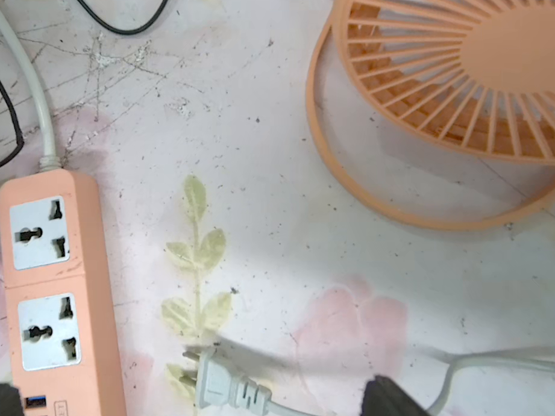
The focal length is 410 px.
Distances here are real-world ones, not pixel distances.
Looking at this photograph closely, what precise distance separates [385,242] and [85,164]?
18.0 centimetres

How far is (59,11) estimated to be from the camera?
9.50 inches

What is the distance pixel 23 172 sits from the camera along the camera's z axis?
235mm

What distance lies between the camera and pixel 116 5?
9.53 inches

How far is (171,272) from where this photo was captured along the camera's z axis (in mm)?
234

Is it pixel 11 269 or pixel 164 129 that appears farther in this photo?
pixel 164 129

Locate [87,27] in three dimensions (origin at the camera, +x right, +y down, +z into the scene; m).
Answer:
(-0.126, -0.112, 0.241)

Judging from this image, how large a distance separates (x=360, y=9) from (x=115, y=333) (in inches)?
7.89

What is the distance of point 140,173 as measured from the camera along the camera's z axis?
237 millimetres

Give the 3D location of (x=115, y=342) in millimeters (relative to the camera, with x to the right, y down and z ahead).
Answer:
(-94, 73, 227)

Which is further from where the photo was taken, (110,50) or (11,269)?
(110,50)

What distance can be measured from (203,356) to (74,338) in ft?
0.23

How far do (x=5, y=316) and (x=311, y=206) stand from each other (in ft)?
0.65

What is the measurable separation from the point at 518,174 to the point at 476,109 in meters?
0.07

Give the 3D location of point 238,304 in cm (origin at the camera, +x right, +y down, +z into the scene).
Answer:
(-2.4, 5.0, 23.4)

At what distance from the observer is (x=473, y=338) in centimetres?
23.5

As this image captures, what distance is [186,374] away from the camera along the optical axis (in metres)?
0.23

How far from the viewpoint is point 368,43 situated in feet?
0.56

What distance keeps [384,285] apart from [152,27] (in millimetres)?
197

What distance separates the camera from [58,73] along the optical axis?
0.24 meters
